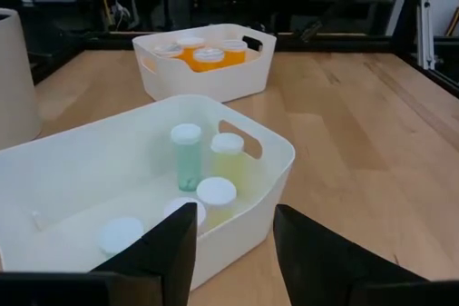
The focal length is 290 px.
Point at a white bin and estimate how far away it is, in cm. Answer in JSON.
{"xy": [229, 83], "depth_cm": 43.7}
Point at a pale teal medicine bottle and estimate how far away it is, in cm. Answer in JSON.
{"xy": [186, 132], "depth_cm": 26.2}
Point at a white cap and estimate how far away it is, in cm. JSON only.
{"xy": [227, 142], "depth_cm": 25.1}
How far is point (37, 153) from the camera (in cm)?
22.7
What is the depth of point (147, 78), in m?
0.45
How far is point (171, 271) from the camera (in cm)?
6.4
